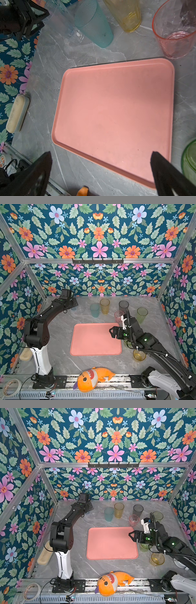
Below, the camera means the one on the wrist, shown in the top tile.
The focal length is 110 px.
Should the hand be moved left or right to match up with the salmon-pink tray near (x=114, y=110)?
right

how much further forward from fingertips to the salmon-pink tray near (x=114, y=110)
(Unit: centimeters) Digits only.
19.9

